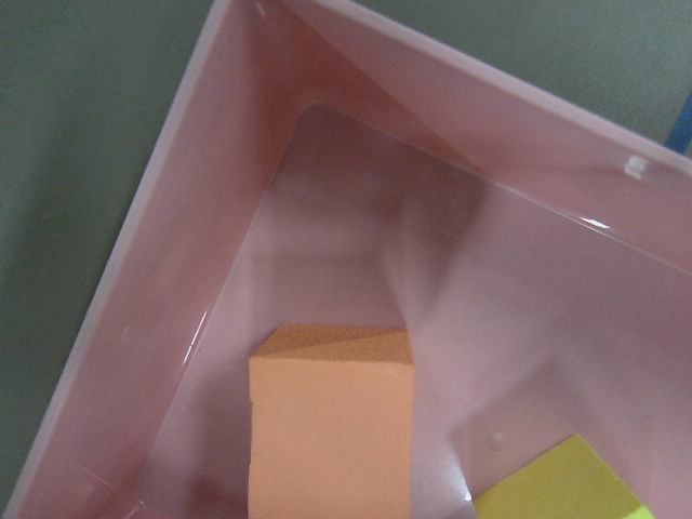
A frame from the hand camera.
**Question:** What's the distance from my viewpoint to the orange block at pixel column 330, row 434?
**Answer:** ~7.3 inches

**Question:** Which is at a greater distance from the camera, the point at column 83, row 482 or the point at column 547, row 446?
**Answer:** the point at column 547, row 446

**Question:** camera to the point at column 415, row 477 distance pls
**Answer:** ~9.8 inches

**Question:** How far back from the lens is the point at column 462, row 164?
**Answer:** ~9.2 inches

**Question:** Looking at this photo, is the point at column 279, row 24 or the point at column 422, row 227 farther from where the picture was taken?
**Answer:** the point at column 422, row 227

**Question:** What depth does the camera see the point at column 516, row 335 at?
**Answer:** ~9.4 inches

